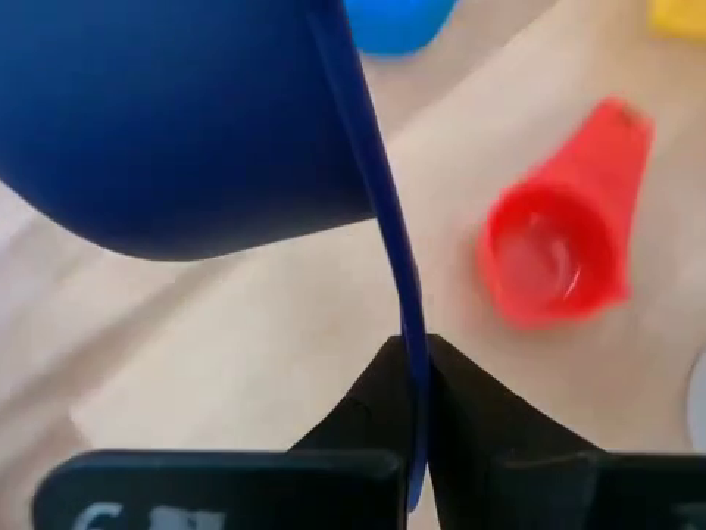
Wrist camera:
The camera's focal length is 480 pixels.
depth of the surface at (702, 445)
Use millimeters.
Approximately 210 mm.
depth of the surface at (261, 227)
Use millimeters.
Approximately 83 mm.
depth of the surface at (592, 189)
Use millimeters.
Approximately 208 mm.
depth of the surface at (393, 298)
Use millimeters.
Approximately 220 mm.
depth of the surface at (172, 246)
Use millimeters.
Approximately 86 mm.
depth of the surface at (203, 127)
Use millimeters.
Approximately 67 mm.
